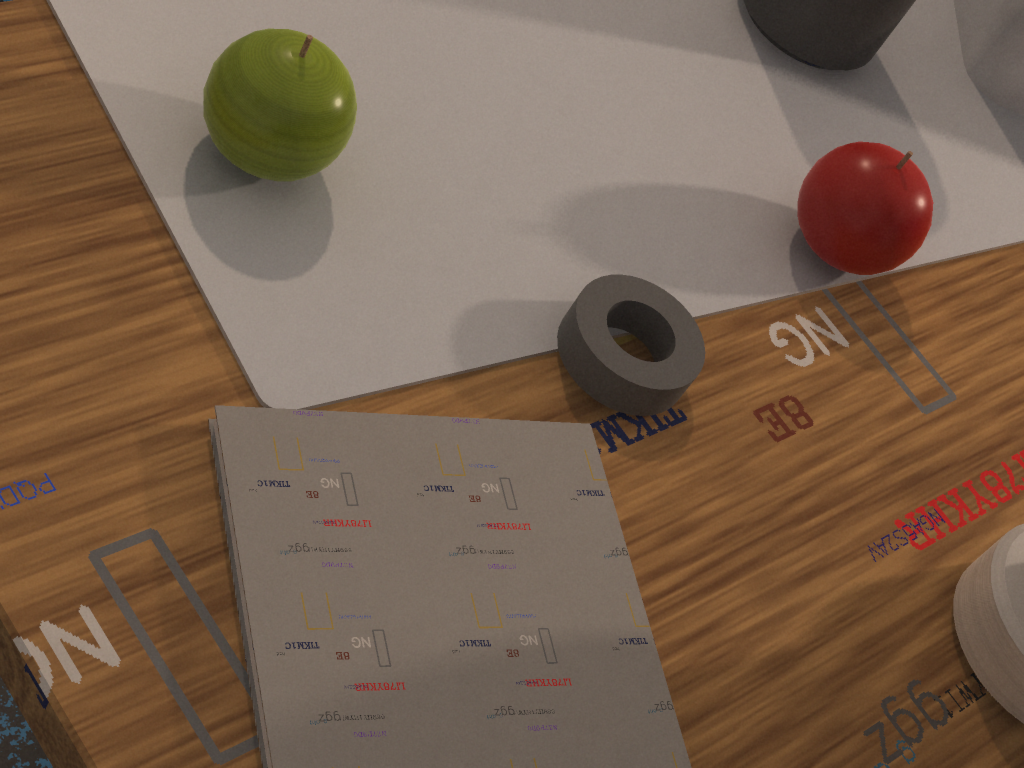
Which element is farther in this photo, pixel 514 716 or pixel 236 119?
pixel 236 119

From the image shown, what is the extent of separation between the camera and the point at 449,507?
2.199ft

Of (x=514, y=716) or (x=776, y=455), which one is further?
(x=776, y=455)

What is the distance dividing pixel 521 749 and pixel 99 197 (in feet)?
0.890

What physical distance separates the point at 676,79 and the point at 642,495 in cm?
26.2

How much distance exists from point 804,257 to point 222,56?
0.977 feet

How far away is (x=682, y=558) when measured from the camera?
71.5 cm

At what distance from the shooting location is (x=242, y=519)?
0.630 m

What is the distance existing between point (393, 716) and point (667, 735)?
0.105m

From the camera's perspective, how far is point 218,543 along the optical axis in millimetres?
632

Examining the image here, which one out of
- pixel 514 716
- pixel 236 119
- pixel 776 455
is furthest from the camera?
pixel 776 455

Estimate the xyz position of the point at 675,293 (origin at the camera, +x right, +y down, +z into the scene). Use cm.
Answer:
(7.3, -4.0, 80.2)

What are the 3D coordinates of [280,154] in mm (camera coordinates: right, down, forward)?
(-91, -90, 709)

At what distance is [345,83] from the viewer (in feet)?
2.358

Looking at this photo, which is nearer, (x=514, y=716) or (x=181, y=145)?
(x=514, y=716)

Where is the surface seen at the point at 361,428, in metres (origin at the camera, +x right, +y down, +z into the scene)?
(-0.056, 0.017, 0.675)

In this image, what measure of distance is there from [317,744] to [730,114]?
43.4cm

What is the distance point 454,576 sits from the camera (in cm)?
65.2

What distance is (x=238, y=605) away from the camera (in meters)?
0.619

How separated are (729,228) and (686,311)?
9.1cm

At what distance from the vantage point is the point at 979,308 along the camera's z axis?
0.890 meters

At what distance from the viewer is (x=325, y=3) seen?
0.823 m

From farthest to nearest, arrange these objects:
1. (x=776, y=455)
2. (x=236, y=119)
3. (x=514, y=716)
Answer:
(x=776, y=455)
(x=236, y=119)
(x=514, y=716)
